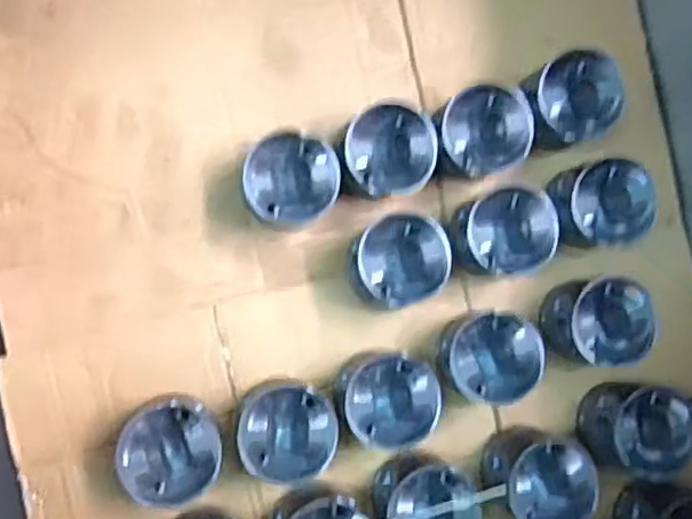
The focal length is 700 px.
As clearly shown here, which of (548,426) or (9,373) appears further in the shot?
(548,426)

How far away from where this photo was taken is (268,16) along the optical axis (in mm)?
697

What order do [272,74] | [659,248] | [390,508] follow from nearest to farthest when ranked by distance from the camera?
[390,508], [272,74], [659,248]

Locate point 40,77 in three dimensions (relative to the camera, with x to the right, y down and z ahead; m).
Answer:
(-0.290, -0.173, 0.663)

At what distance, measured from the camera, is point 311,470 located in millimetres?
629

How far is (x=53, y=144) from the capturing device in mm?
666

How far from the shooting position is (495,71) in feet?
2.45

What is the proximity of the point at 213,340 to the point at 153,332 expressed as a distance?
2.26 inches

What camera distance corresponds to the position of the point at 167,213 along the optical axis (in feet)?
2.25

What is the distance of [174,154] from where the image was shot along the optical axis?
27.08 inches

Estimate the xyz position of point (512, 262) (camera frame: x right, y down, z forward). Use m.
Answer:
(0.165, 0.003, 0.700)

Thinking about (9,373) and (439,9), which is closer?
(9,373)

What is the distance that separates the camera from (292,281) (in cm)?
70.9

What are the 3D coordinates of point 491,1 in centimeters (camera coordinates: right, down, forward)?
(15.3, -27.1, 74.3)

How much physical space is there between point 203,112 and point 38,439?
347mm

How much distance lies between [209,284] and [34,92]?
245mm

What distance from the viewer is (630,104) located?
2.493ft

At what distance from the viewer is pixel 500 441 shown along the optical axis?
70.8 cm

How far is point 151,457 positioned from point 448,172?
15.57 inches

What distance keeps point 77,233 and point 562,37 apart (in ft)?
1.76

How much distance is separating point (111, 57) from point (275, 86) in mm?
160

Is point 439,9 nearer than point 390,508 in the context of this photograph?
No

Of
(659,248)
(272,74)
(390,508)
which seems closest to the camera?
(390,508)
